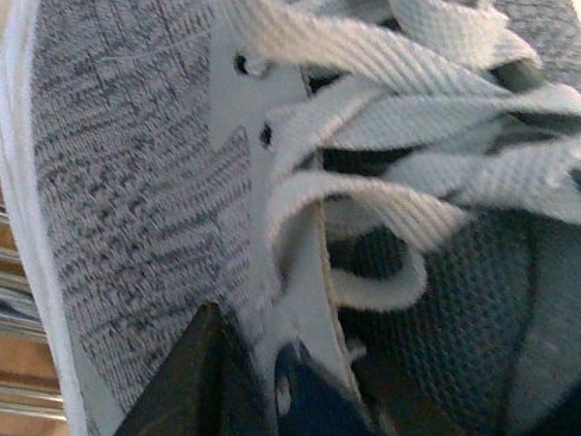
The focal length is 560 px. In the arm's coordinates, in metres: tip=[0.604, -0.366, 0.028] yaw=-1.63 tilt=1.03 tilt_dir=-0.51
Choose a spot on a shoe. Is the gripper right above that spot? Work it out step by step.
Shoe: at (317, 136)
Spot straight below the gripper: (267, 326)
Offset right in the picture ~ -0.019 m (as if seen from straight overhead; perspective puts the point's pixel right of the landing spot)
Offset up in the picture ~ 0.020 m
Picture right, in the arm's axes = (cos(yaw), sin(yaw)) = (cos(-1.63), sin(-1.63)) = (-0.059, -0.998)
Picture up, in the arm's axes = (-sin(yaw), cos(yaw)) = (0.998, -0.059)
Move = offset right * picture right + offset up * picture up = -0.019 * (-0.059, -0.998) + 0.020 * (0.998, -0.059) = (0.021, 0.018) m
Goal = tip + move = (0.604, -0.366) + (0.021, 0.018) = (0.625, -0.348) m
Distance to move = sqrt(0.021**2 + 0.018**2) = 0.028 m
Lined up (within 0.02 m)? 0.028 >= 0.02, so no
